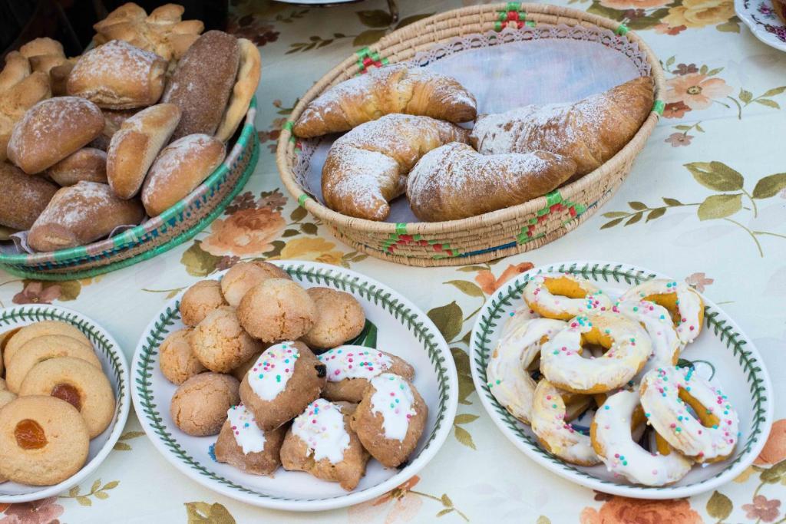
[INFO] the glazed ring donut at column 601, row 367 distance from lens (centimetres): 80.2
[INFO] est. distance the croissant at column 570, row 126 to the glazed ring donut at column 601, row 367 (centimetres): 29.6
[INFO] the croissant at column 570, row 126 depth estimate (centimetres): 101.7
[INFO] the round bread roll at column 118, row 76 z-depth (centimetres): 117.1
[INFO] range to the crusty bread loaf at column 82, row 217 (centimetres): 107.6
